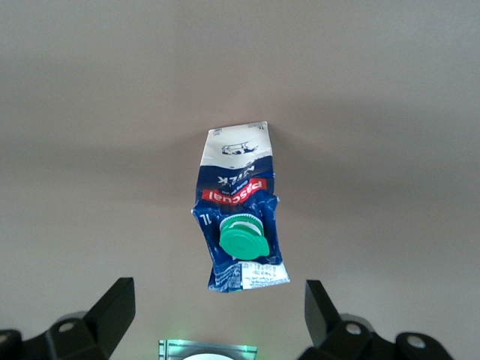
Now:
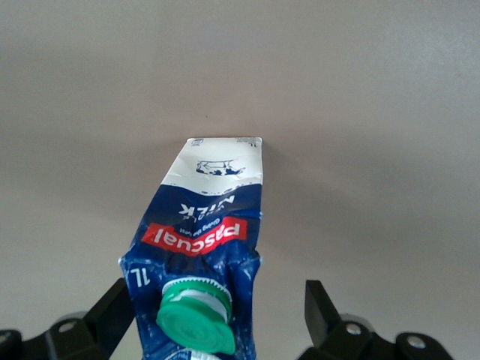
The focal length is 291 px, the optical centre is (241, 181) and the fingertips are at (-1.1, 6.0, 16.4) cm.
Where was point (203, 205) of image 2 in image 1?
[233, 175]
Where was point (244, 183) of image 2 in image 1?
[259, 156]
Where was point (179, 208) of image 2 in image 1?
[217, 179]
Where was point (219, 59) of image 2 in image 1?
[226, 64]
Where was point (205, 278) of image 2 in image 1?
[245, 214]
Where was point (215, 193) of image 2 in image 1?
[240, 167]
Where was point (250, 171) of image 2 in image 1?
[262, 147]
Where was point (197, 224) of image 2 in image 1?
[232, 187]
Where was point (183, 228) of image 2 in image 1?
[223, 190]
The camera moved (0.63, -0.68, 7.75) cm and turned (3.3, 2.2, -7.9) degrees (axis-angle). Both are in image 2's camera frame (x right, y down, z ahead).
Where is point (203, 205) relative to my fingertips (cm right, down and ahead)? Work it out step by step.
In image 1: (233, 175)
Lens distortion: small
With the camera's turn undone = (233, 175) rotated by (-3.3, -2.2, 7.9) degrees = (222, 190)
Disparity in x = 222 - 203 = 19 px
Pixels from centre = 222 - 241 = -19 px
Depth = (focal length * move right - pixels from centre * move ahead) / disparity = (291 * 0.63 - (-19) * 7.75) / 19 = (183.33 - (-147.25)) / 19 = 330.58 / 19 = 17.4 cm
Right of the camera = (x - centre x) * depth / focal length = (203 - 241) * 17.4 / 291 = -2.3 cm
Down from the camera = (y - centre y) * depth / focal length = (205 - 181) * 17.4 / 291 = 1.4 cm
Offset = (right, down, depth) - fingertips = (-2.3, 1.4, 17.4) - (-1.1, 6.0, 16.4) = (-1.2, -4.6, 1.0) cm
Would closing now pinch that exact spot? no
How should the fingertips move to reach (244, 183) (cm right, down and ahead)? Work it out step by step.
In image 1: (259, 156)
Lens distortion: small
With the camera's turn undone = (259, 156) rotated by (-3.3, -2.2, 7.9) degrees = (250, 175)
Disparity in y = 175 - 183 = -8 px, too small to triangulate
Depth by eye: about 19.3 cm
Right of the camera = (x - centre x) * depth / focal length = (244 - 241) * 19.3 / 291 = 0.2 cm
Down from the camera = (y - centre y) * depth / focal length = (183 - 181) * 19.3 / 291 = 0.1 cm
Offset = (right, down, depth) - fingertips = (0.2, 0.1, 19.3) - (-1.1, 6.0, 16.4) = (1.3, -5.9, 2.9) cm
Would closing now pinch that exact spot? no
